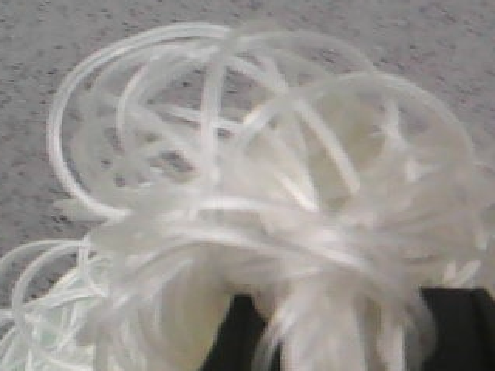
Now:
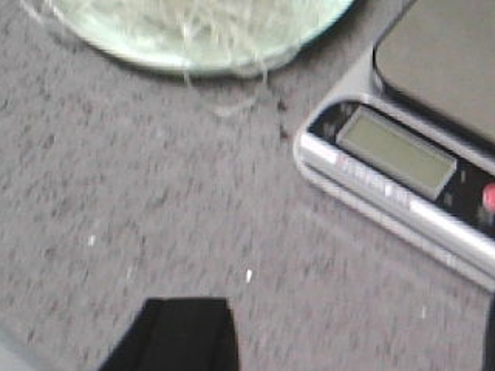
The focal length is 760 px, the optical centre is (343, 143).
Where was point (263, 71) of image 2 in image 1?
out of view
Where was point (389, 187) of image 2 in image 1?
out of view
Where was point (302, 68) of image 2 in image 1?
out of view
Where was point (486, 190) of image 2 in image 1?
out of view
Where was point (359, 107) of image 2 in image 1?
out of view
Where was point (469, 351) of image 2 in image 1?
out of view
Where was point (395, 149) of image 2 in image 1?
out of view
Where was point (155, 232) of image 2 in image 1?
out of view
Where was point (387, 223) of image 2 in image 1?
out of view
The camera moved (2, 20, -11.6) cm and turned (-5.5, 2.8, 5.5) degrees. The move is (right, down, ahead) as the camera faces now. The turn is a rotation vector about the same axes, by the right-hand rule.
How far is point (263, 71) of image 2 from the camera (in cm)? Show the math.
In image 1: out of view, so can't triangulate
Depth by eye ≈ 39.7 cm
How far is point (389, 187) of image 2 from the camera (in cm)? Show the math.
In image 1: out of view, so can't triangulate
Depth by eye ≈ 34.6 cm
